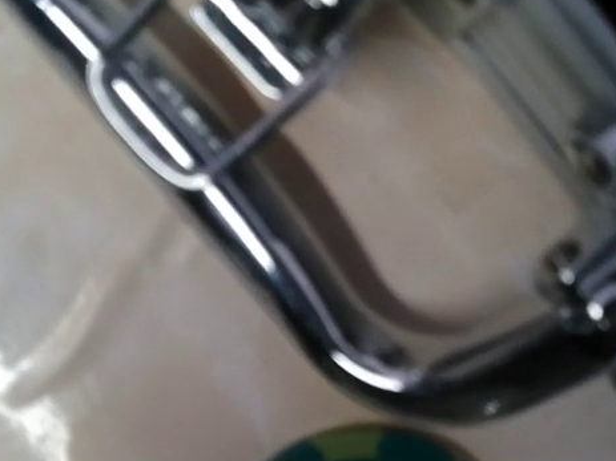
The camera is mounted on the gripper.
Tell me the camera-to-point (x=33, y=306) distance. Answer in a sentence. The estimated depth of point (x=33, y=306) from the camera is 8.8 cm.
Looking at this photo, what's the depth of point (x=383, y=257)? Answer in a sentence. From the lens, point (x=383, y=257) is about 8.9 cm away.
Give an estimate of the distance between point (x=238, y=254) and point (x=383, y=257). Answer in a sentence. A string stretched from point (x=238, y=254) to point (x=383, y=257) would measure 2.1 cm.
